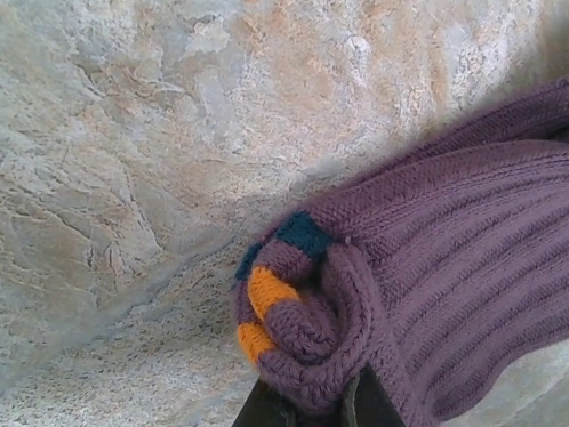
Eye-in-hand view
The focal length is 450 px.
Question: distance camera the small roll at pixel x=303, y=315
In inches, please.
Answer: 3.3 inches

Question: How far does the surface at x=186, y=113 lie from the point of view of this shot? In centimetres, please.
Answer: 8.8 centimetres

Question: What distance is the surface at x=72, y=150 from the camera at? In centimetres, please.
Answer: 8.2 centimetres

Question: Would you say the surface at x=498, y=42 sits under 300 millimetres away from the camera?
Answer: yep

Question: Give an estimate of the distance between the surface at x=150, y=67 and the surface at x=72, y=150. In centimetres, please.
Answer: 2.0 centimetres

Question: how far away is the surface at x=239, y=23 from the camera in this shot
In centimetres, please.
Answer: 8.5 centimetres

